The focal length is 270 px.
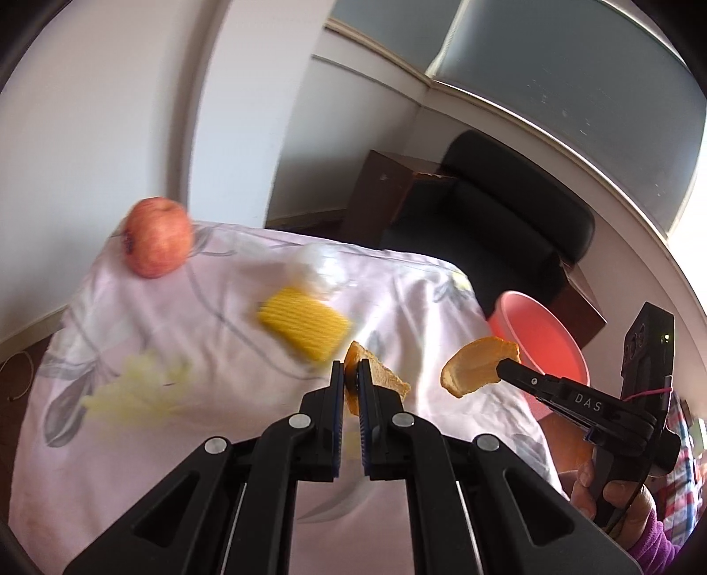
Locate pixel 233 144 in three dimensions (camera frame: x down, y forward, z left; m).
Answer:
(-0.395, 0.563, 0.300)

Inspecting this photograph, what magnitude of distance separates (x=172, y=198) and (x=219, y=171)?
18.3 cm

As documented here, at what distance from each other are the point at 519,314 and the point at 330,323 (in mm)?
384

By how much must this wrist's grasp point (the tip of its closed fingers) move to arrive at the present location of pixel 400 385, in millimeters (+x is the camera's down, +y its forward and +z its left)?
(20, 37, -31)

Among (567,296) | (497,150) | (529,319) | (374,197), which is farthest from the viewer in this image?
(497,150)

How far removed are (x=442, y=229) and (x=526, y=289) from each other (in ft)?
1.38

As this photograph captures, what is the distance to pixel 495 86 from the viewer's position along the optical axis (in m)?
0.94

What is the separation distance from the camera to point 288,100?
1.864 feet

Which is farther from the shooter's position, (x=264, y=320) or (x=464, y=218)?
(x=464, y=218)

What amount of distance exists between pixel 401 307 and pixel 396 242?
0.53m

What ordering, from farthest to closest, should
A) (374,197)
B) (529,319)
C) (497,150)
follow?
1. (497,150)
2. (374,197)
3. (529,319)

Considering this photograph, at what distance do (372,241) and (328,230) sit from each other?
528mm

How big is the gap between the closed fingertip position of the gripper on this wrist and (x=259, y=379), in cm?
10.8

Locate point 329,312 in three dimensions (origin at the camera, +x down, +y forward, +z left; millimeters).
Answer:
(12, 266, 22)

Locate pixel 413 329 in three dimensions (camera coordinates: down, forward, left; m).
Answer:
(0.033, 0.302, -0.070)

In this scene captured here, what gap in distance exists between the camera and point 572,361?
366 mm

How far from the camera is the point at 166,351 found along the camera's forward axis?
7.24 inches

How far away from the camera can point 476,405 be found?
256 mm

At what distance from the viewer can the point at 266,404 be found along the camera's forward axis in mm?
190

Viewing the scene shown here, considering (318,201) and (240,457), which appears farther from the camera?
(318,201)

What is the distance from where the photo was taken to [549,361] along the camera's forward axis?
41.8 centimetres

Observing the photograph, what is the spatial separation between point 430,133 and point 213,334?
1.59m

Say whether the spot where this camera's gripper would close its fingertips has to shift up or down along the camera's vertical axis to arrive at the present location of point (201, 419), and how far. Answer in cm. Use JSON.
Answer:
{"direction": "down", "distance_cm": 5.1}

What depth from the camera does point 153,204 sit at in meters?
0.20

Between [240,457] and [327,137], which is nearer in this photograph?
[240,457]

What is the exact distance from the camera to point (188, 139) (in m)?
0.50

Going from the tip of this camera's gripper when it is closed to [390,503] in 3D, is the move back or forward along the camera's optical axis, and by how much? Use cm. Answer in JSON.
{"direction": "forward", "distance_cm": 2.9}
